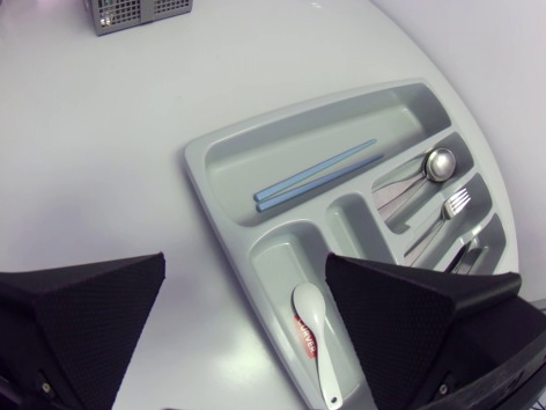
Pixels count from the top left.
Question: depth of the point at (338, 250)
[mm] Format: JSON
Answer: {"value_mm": 195}

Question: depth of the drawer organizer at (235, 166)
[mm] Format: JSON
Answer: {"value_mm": 233}

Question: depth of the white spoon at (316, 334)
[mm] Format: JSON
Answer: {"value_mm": 206}

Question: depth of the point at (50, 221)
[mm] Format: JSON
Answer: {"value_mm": 166}

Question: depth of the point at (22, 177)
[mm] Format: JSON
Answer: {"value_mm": 164}

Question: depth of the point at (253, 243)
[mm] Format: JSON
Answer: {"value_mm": 183}

